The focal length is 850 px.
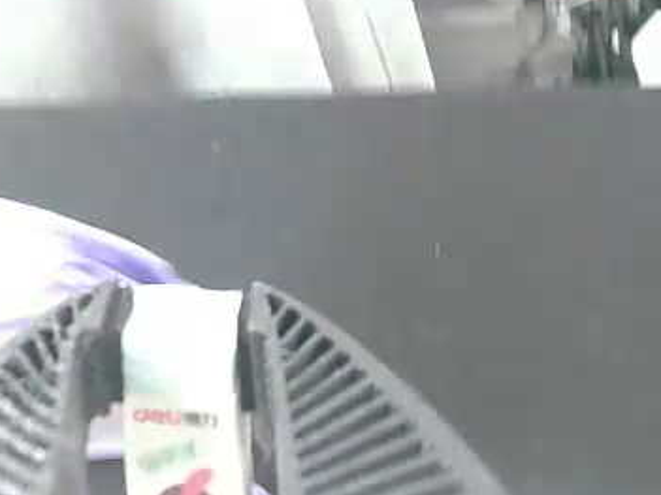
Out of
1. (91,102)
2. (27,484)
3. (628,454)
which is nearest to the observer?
(27,484)

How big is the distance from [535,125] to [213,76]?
0.752 feet

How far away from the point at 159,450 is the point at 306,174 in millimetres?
300

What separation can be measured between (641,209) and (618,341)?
0.069m

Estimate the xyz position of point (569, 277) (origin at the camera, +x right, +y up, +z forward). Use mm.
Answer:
(102, -12, 380)

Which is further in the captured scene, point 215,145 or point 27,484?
point 215,145

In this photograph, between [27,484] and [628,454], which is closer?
[27,484]

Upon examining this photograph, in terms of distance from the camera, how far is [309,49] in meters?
0.554

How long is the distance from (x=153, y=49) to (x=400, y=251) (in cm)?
25.9

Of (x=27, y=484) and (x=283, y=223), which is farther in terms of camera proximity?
(x=283, y=223)

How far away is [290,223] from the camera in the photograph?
1.341 ft

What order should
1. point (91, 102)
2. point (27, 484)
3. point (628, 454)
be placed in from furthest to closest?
point (91, 102) → point (628, 454) → point (27, 484)

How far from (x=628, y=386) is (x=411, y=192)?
0.127 meters

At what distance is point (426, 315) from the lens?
37.5 centimetres

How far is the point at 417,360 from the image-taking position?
364mm

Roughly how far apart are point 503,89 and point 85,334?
1.191 ft

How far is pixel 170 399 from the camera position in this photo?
0.129 meters

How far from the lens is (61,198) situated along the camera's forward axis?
430mm

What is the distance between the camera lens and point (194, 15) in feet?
1.783

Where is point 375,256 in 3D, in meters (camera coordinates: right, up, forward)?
(0.021, -0.004, 0.394)

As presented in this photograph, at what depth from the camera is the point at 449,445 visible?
9.9 centimetres

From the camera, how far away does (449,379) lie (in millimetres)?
358

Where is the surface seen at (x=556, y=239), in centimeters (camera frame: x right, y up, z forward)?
(10.0, 0.4, 39.1)
